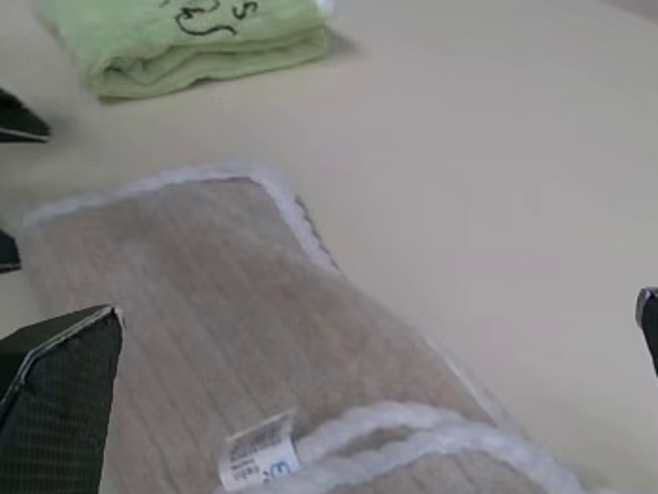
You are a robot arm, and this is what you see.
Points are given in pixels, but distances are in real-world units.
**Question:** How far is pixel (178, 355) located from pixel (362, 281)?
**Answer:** 80 mm

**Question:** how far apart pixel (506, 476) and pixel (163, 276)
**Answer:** 147 mm

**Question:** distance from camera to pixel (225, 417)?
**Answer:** 235 mm

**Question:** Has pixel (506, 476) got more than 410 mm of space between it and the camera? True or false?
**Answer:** false

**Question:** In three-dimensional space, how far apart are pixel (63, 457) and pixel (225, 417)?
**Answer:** 162 mm

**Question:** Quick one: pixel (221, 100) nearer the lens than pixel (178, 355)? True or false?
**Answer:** false

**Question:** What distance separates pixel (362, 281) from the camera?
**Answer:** 296 mm

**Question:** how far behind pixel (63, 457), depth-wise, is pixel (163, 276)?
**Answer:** 211 mm

